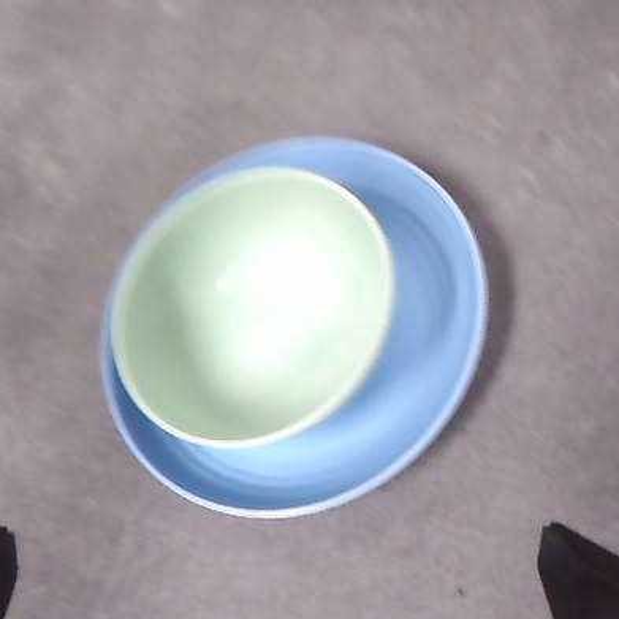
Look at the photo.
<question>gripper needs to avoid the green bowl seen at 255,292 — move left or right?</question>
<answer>right</answer>
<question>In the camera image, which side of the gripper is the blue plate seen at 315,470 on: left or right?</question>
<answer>right</answer>
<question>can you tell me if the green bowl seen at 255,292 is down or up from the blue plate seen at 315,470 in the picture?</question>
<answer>up</answer>
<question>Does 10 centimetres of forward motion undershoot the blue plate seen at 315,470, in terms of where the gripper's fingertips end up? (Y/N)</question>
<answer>Y</answer>
